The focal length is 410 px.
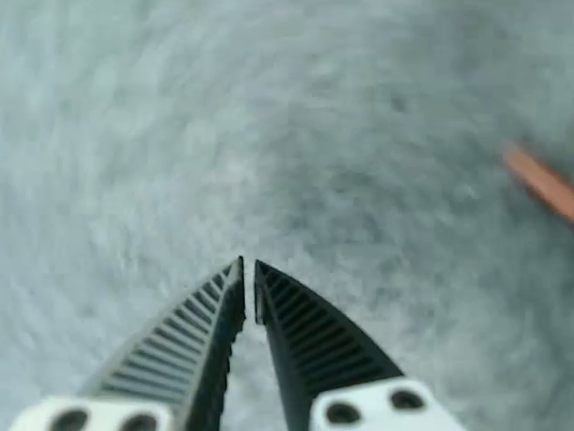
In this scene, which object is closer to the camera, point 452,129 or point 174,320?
point 174,320

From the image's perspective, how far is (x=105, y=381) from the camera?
0.081 m

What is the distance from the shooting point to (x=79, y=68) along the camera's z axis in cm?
18.0

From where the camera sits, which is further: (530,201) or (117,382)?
(530,201)

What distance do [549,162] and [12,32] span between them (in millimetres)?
227

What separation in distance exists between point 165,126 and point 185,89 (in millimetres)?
17

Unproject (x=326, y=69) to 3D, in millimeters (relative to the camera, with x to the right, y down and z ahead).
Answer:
(15, -54, 153)

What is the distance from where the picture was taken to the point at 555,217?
139 mm

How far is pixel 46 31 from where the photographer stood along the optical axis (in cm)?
18.2

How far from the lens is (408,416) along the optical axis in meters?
0.069

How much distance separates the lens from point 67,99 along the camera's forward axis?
18.3cm

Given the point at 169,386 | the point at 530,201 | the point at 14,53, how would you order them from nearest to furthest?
the point at 169,386 → the point at 530,201 → the point at 14,53

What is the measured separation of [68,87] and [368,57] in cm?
12.9

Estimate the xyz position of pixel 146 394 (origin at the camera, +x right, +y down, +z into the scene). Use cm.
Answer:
(-2.6, 3.4, 7.7)

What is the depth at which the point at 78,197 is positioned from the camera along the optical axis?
0.609ft

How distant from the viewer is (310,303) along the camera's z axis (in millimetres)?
103

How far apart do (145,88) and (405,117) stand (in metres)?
0.106

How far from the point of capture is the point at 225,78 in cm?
16.3

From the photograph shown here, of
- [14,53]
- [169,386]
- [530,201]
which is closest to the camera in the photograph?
[169,386]

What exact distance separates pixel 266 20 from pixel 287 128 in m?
0.041

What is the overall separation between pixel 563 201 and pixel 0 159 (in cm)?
23.3

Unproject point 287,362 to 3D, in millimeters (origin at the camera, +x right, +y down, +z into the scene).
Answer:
(0, 31, 87)
